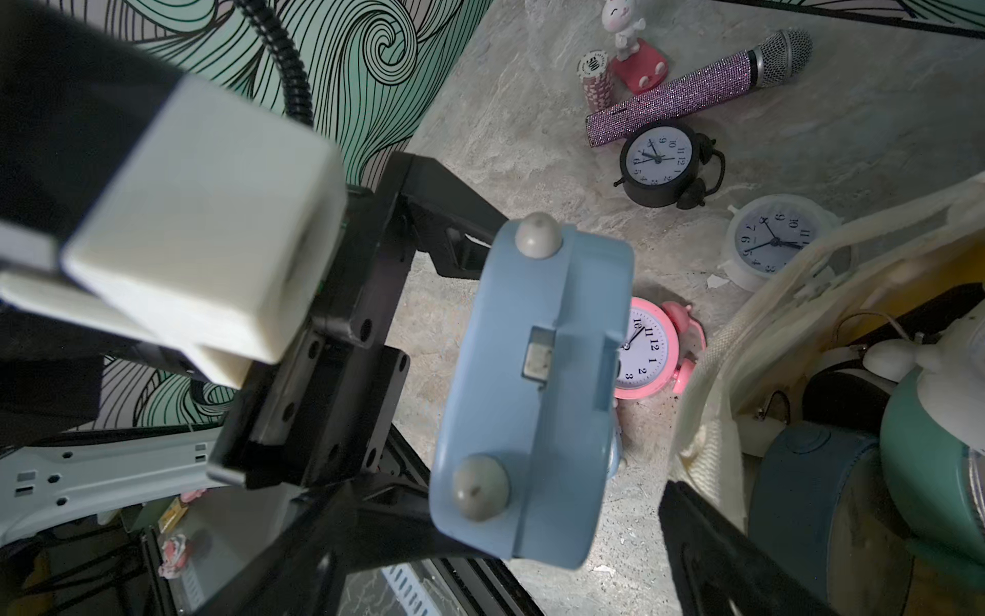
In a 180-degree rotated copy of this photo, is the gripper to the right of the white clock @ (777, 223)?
yes
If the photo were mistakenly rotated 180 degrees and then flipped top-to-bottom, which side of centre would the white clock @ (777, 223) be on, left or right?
left
